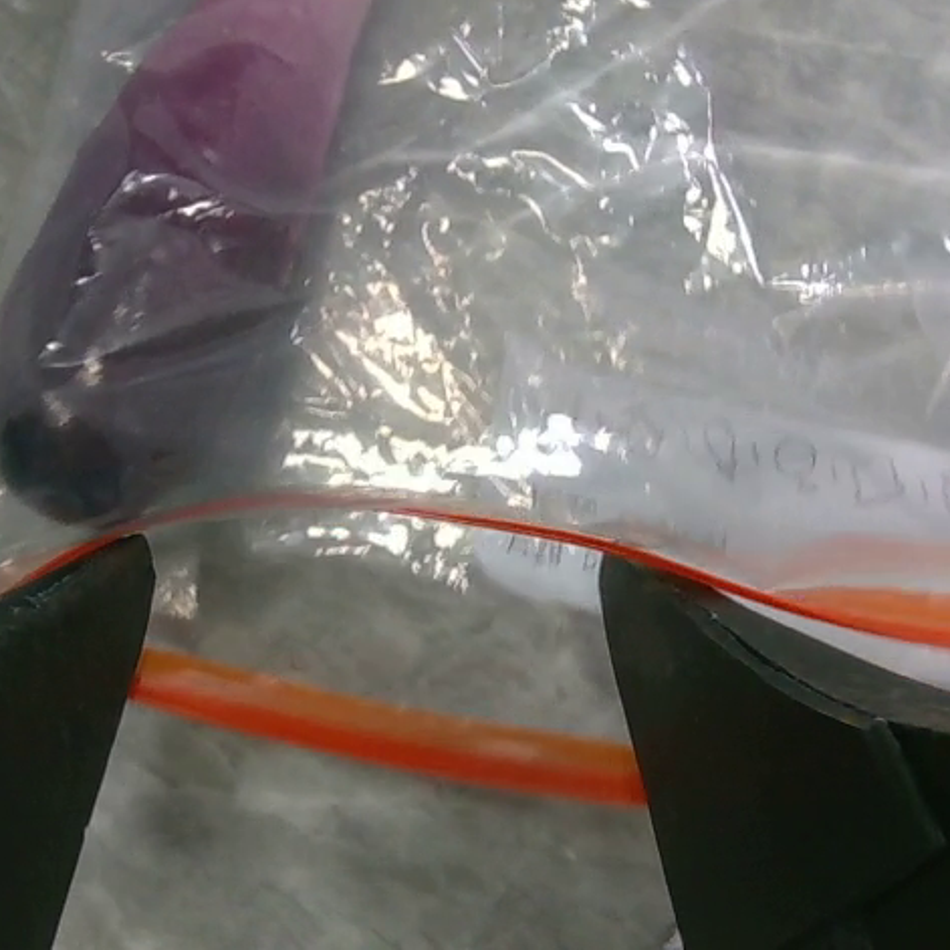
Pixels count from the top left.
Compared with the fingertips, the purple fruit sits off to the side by four centimetres to the left.
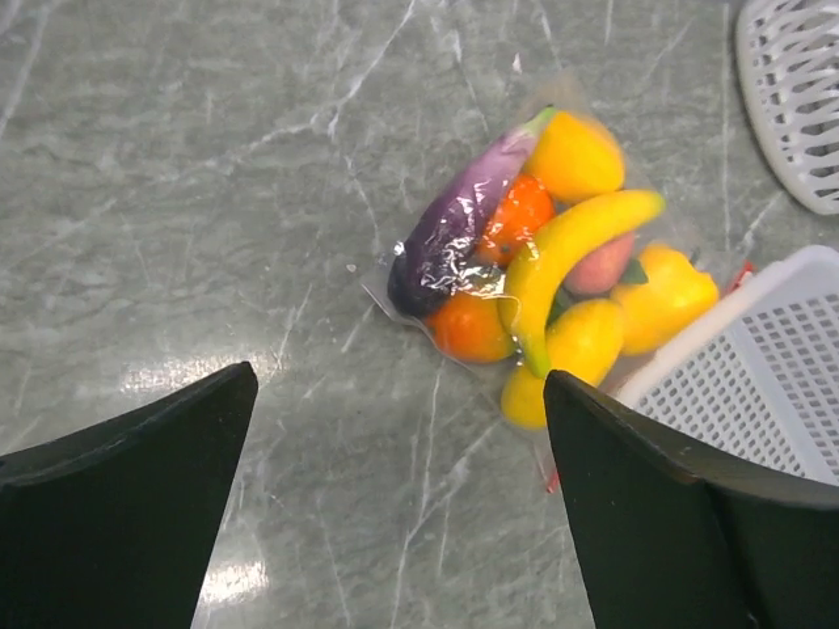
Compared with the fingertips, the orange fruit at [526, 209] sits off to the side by eight centimetres to the right.
